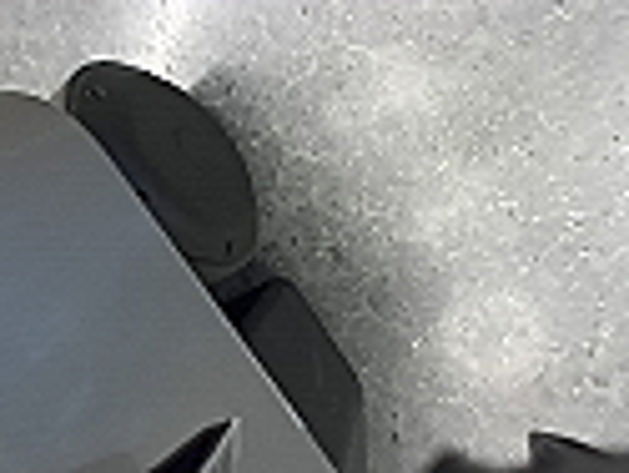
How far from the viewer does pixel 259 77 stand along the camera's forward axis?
0.310 meters

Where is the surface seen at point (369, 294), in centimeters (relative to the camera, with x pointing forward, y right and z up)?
(33.9, 4.1, -4.3)

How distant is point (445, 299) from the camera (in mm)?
323

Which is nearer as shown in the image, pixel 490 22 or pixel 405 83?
pixel 490 22

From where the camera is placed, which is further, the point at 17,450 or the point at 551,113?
the point at 551,113

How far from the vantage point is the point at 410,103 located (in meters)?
0.287

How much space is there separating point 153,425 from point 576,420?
30.7 centimetres

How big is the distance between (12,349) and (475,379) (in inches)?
11.89

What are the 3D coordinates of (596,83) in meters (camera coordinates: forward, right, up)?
(0.254, 0.159, 0.087)

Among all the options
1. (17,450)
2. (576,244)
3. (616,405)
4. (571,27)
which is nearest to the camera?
(17,450)

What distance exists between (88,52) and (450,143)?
27.2cm

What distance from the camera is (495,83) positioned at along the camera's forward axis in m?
0.269

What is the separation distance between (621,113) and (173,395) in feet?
0.898

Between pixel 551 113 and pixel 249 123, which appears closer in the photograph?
pixel 551 113

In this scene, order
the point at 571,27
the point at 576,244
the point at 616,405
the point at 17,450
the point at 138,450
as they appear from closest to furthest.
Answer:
the point at 17,450
the point at 138,450
the point at 571,27
the point at 576,244
the point at 616,405

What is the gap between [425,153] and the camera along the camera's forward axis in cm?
29.4

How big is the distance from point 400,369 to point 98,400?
0.848 feet

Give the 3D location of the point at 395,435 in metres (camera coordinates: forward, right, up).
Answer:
(0.374, 0.067, -0.164)

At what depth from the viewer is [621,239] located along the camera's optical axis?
27.7cm

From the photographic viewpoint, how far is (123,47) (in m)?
0.331

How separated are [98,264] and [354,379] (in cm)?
20.9

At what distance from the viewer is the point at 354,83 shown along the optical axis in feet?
0.960

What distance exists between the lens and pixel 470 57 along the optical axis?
0.269 meters
